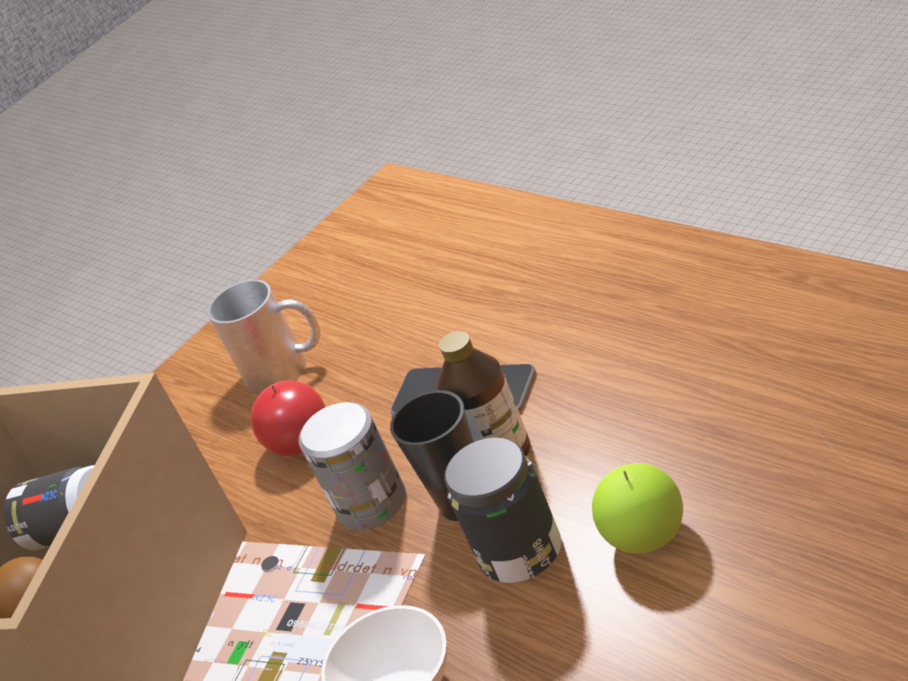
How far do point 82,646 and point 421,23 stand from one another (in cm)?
316.0

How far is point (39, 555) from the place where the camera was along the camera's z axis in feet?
5.03

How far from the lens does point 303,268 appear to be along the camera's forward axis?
6.223 feet

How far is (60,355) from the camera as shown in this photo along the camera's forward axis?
3488 mm

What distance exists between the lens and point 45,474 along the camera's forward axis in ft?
5.05

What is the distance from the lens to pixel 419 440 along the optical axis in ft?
4.77

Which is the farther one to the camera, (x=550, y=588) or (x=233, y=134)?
(x=233, y=134)

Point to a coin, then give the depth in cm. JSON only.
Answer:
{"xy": [269, 563], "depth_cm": 149.6}

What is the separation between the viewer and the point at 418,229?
188.0cm

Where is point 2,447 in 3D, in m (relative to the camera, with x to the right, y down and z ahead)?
(-0.444, 0.105, 1.496)

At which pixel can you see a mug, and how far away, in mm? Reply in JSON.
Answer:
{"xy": [260, 334], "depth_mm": 1671}

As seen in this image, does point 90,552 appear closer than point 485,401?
Yes

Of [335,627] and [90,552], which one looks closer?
[90,552]

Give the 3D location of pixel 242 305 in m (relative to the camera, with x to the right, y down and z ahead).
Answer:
(-0.240, -0.040, 1.728)

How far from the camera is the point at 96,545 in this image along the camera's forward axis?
1309mm

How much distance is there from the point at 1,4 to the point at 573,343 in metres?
3.49

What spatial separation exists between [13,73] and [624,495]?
3806 millimetres

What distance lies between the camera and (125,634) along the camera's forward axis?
133.7 cm

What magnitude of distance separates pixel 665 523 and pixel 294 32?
11.047ft
